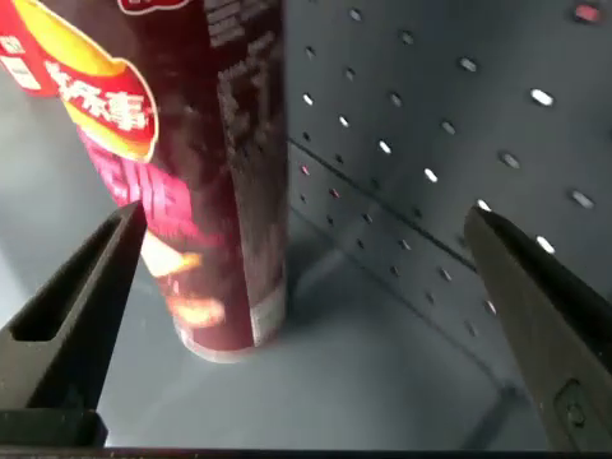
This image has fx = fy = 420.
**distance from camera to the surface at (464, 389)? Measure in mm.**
237 millimeters

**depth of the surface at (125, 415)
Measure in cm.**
22.0 centimeters

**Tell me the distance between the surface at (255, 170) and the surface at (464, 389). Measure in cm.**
17.9 centimeters

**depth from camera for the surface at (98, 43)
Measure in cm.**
9.8 centimeters

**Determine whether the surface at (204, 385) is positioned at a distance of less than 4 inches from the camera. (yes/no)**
no

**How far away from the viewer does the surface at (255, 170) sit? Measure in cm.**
14.3 centimeters

